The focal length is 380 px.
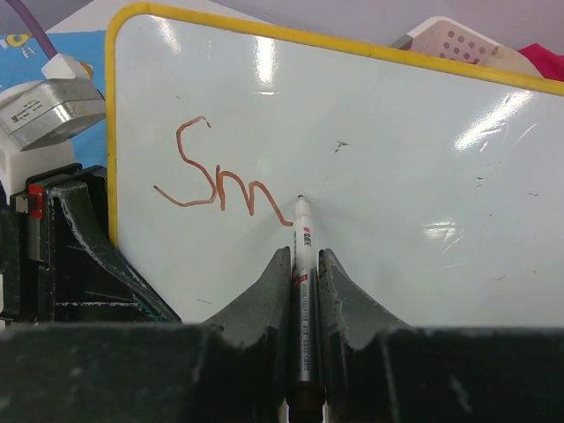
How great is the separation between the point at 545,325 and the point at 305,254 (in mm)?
160

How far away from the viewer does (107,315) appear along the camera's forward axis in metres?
0.259

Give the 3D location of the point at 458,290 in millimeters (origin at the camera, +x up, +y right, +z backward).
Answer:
(-45, 100, -207)

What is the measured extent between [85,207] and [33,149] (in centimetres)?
4.3

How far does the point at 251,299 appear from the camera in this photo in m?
0.094

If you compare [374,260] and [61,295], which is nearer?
[374,260]

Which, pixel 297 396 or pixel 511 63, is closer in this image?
pixel 297 396

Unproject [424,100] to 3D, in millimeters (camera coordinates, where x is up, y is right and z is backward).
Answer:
(53, 68, -178)

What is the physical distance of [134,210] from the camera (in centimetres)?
24.8

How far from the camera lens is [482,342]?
32 millimetres

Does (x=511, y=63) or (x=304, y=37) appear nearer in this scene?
(x=304, y=37)

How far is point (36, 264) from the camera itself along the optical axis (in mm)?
241

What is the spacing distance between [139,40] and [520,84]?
190 mm

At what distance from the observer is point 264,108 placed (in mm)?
200

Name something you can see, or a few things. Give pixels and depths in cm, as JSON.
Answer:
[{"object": "marker", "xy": [301, 236], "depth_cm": 15.0}]

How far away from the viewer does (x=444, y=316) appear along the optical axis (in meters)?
0.216

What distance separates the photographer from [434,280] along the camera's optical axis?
0.687ft

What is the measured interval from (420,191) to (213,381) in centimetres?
17.1
